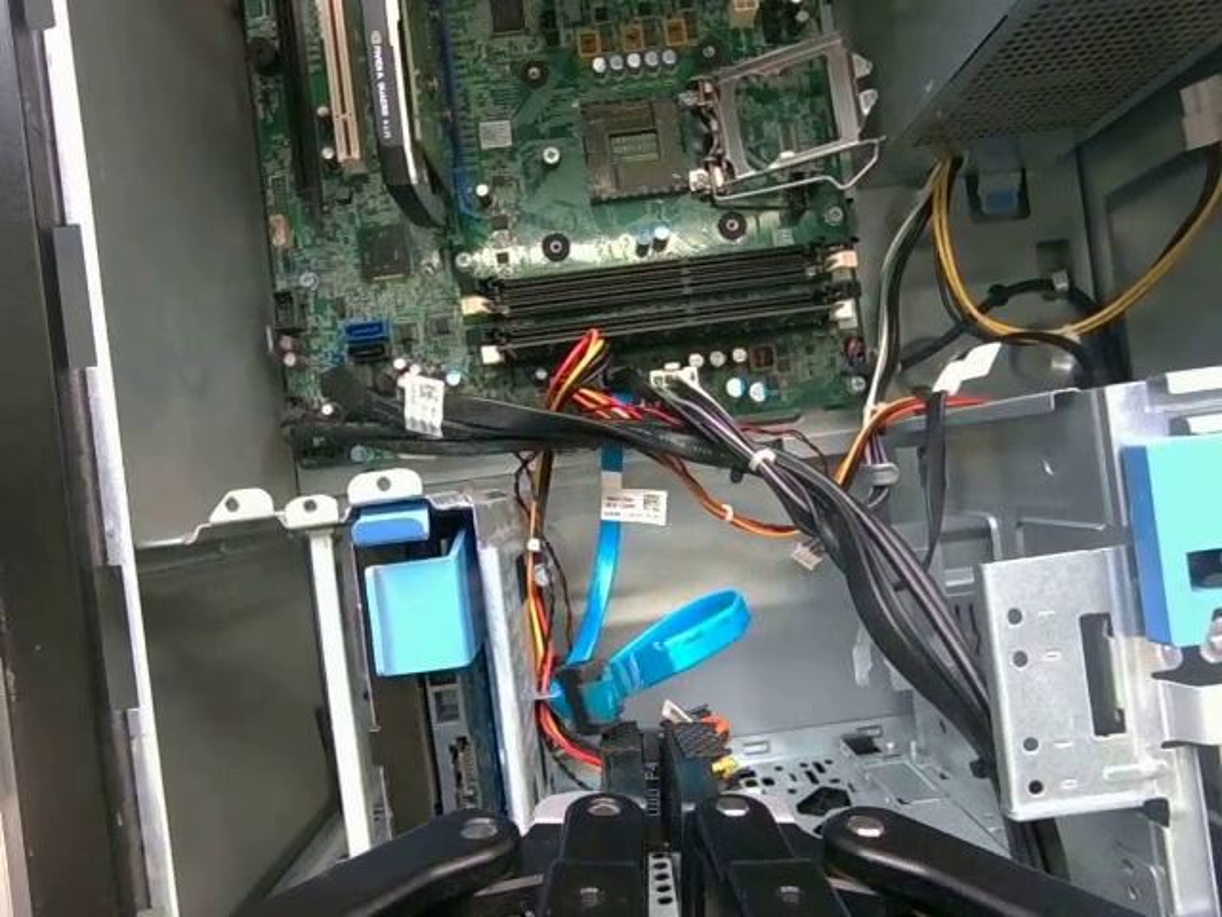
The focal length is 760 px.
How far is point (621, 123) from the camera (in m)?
0.319
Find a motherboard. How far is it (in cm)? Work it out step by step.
Location: (503, 176)
Opposite edges: (268, 210), (850, 210)
Apparent span = 850 - 268 = 582 px
Physical span ≈ 24.6 cm
Depth = focal length × physical span / apparent span = 760 × 24.6 / 582 = 32.1 cm
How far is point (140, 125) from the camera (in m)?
0.232
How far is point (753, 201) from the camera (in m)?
0.320
